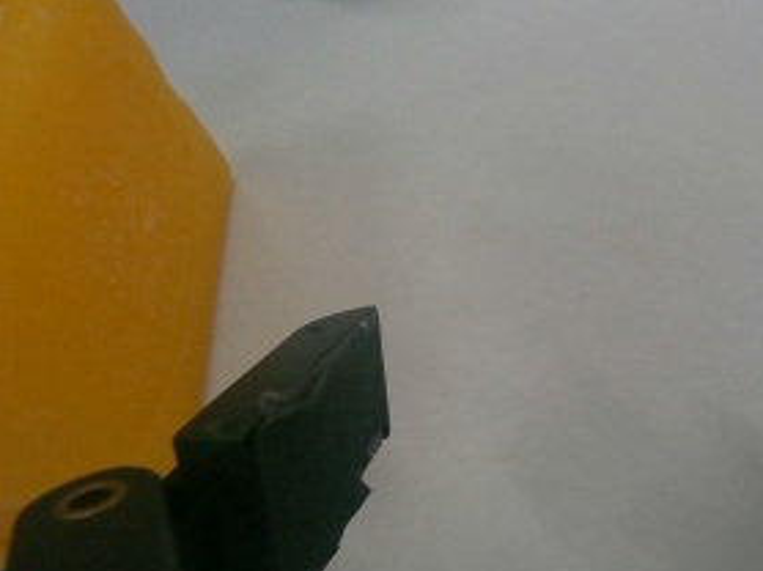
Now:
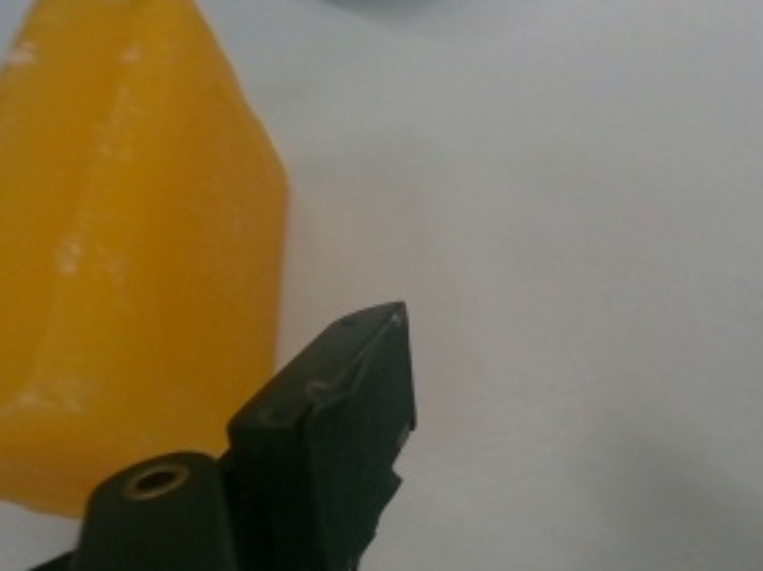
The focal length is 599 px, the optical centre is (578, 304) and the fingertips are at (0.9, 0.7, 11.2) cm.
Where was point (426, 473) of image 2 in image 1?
[397, 483]
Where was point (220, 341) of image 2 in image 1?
[116, 348]
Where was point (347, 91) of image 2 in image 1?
[299, 77]
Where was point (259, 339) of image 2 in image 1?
[183, 347]
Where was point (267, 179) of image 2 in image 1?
[197, 170]
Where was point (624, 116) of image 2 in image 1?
[606, 93]
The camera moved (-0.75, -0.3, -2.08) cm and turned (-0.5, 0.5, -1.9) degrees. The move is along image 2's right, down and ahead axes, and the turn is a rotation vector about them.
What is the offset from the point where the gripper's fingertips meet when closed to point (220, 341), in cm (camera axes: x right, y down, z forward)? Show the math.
In image 1: (116, 348)
Lens distortion: small
Without the rotation = (116, 348) rotated by (0.5, -0.5, 1.9) degrees = (107, 328)
Parallax in x = 107 − 220 = -113 px
Pixels from centre = 107 − 578 = -471 px
Depth = (focal length × move right − pixels from centre × move ahead) ÷ parallax = (599 × (-0.75) − (-471) × (-2.08)) ÷ (-113) = (-449.25 − 979.68) ÷ (-113) = -1428.93 ÷ (-113) = 12.6 cm
Right of the camera = (x − centre x) × depth ÷ focal length = (220 − 578) × 12.6 ÷ 599 = -7.5 cm
Down from the camera = (y − centre y) × depth ÷ focal length = (341 − 304) × 12.6 ÷ 599 = 0.8 cm
From the fingertips = (right, down, depth) − fingertips = (-7.5, 0.8, 12.6) − (0.9, 0.7, 11.2) = (-8.4, 0.1, 1.4) cm
Between the fingers? no
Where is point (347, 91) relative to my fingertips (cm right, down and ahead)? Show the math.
In image 1: (299, 77)
Lens distortion: small
Without the rotation = (299, 77) rotated by (0.5, -0.5, 1.9) degrees = (299, 61)
Parallax in x = 299 − 347 = -48 px
Pixels from centre = 299 − 578 = -279 px
Depth = (focal length × move right − pixels from centre × move ahead) ÷ parallax = (599 × (-0.75) − (-279) × (-2.08)) ÷ (-48) = (-449.25 − 580.32) ÷ (-48) = -1029.57 ÷ (-48) = 21.4 cm
Right of the camera = (x − centre x) × depth ÷ focal length = (347 − 578) × 21.4 ÷ 599 = -8.3 cm
Down from the camera = (y − centre y) × depth ÷ focal length = (91 − 304) × 21.4 ÷ 599 = -7.6 cm
From the fingertips = (right, down, depth) − fingertips = (-8.3, -7.6, 21.4) − (0.9, 0.7, 11.2) = (-9.2, -8.3, 10.2) cm
Between the fingers? no
